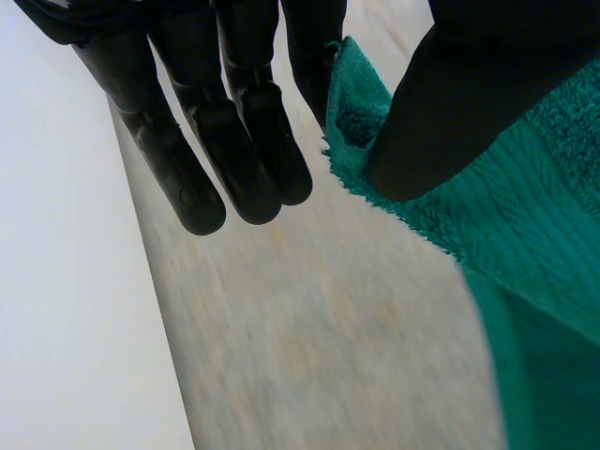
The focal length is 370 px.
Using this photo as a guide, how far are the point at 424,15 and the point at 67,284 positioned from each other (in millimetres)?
720

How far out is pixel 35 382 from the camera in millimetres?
353

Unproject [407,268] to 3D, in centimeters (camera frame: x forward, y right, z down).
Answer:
(51.9, 15.0, 5.7)

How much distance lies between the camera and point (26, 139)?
19.54 inches

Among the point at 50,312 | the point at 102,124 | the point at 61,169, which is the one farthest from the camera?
the point at 102,124

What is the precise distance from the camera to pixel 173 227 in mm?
641

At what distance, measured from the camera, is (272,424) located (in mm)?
494

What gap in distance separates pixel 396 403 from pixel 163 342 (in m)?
0.346

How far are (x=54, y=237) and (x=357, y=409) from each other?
1.453 feet

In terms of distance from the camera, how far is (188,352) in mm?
557

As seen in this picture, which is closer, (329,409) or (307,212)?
(329,409)

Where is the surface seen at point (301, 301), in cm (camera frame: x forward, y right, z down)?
(54.2, 0.1, 10.8)

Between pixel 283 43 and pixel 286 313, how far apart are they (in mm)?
527

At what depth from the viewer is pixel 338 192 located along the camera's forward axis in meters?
0.587

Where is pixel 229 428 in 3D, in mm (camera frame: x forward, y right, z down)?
(506, -99, 278)

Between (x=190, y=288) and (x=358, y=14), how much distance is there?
595mm

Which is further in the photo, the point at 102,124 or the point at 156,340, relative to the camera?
the point at 102,124

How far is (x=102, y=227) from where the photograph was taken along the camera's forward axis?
0.553 m

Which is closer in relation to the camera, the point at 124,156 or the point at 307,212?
the point at 307,212

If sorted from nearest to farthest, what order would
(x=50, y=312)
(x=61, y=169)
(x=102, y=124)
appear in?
(x=50, y=312) < (x=61, y=169) < (x=102, y=124)

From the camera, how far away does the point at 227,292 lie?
0.576 meters

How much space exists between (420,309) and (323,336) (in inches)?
5.40

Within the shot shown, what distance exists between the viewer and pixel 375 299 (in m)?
0.516
